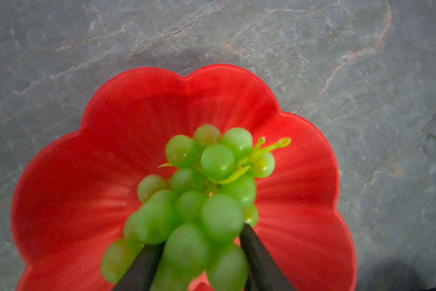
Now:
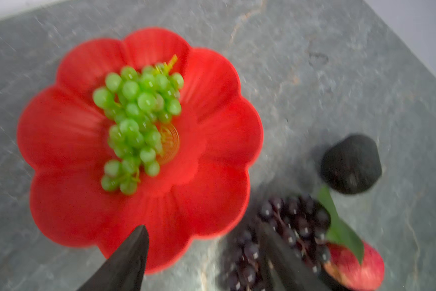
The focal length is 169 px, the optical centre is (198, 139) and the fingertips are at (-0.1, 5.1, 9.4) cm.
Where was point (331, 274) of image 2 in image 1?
out of view
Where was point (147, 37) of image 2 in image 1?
[222, 77]
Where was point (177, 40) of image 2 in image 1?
[264, 92]
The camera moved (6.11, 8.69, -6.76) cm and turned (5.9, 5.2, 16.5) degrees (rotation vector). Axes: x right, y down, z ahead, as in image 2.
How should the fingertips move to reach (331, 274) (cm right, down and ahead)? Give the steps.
Same point in image 1: out of view, so can't triangulate
Estimated depth ~ 20.1 cm
Right of the camera ~ 15.9 cm
Down from the camera ~ 15.1 cm
From the fingertips = (right, down, depth) - fingertips = (15.9, 15.1, 20.1) - (-0.1, 5.1, 9.4) = (16.0, 10.0, 10.7) cm
Between the fingers? no
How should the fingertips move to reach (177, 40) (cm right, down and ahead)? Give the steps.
Same point in image 1: (264, 92)
Lens distortion: small, but non-square pixels can throw off triangulation
Estimated depth ~ 22.2 cm
Right of the camera ~ -2.8 cm
Down from the camera ~ -12.1 cm
From the fingertips = (right, down, depth) - fingertips = (-2.8, -12.1, 22.2) - (-0.1, 5.1, 9.4) = (-2.7, -17.2, 12.8) cm
Between the fingers? no
